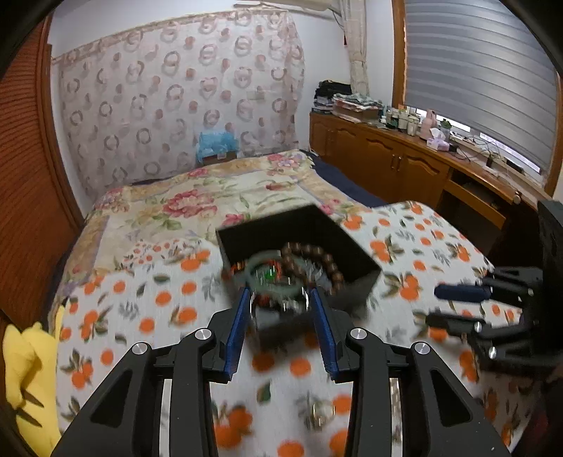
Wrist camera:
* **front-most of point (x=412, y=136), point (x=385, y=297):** point (x=385, y=297)
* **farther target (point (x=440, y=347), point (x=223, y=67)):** point (x=223, y=67)
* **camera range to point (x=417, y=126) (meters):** 1.24
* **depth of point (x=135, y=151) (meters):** 1.48
